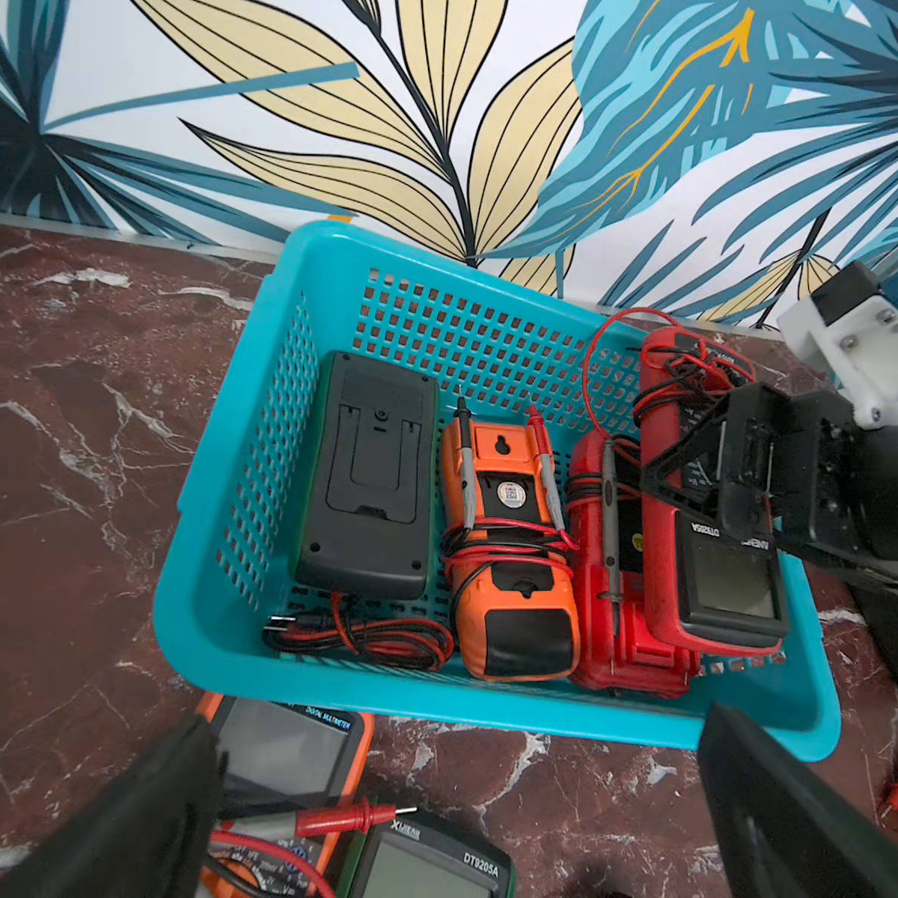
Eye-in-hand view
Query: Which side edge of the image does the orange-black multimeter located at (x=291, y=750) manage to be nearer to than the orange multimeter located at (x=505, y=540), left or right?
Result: Left
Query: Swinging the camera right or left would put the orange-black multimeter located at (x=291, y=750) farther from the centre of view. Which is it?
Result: Right
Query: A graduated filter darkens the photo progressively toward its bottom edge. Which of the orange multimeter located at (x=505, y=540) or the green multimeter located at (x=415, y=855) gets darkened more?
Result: The green multimeter
